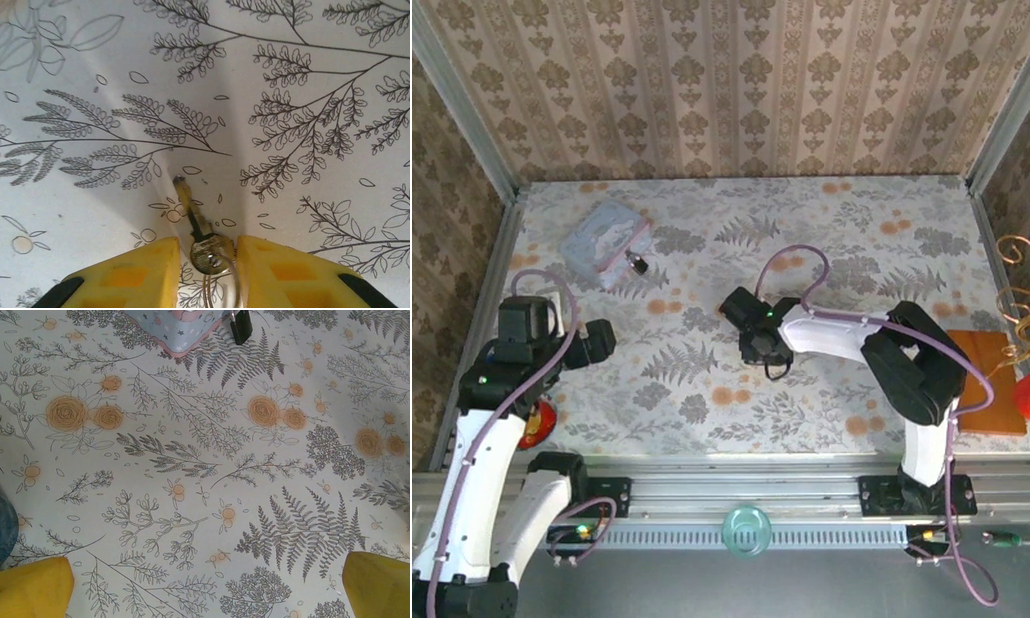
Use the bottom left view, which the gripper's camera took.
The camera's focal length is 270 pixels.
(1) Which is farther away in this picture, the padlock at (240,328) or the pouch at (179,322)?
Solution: the padlock
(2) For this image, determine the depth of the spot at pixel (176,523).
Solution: 270 millimeters
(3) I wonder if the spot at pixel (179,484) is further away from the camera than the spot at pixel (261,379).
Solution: no
